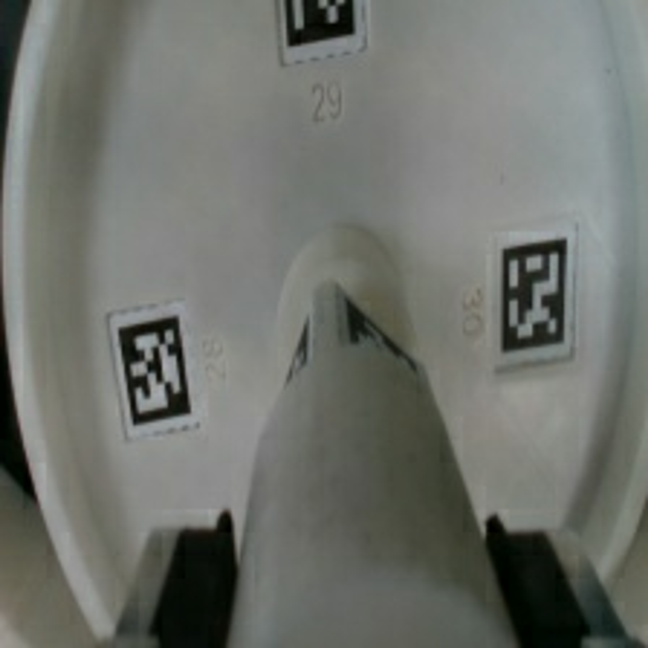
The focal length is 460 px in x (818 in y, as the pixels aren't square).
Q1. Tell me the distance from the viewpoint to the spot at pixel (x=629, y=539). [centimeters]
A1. 14.9 centimeters.

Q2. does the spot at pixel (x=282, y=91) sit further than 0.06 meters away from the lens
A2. Yes.

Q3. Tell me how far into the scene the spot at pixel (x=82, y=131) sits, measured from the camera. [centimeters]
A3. 13.6 centimeters.

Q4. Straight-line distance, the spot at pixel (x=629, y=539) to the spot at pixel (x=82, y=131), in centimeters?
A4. 18.6 centimeters.

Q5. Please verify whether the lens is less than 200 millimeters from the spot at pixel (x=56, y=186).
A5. Yes.

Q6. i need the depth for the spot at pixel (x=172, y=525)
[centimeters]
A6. 16.1 centimeters.

